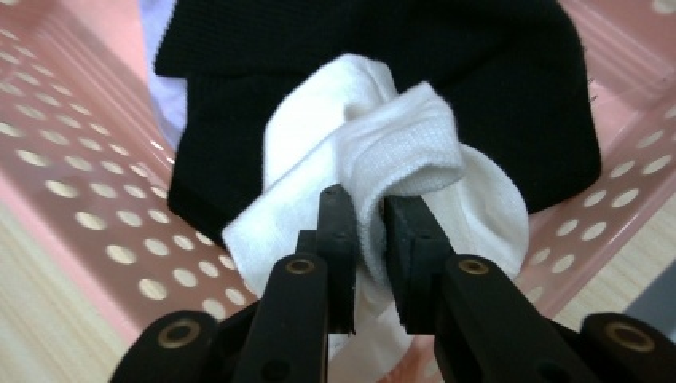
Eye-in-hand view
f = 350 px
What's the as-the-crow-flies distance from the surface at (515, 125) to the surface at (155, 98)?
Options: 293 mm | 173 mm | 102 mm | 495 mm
173 mm
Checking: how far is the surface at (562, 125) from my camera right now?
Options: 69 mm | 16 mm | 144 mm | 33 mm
144 mm
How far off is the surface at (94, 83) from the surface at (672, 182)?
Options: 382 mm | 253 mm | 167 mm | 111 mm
253 mm
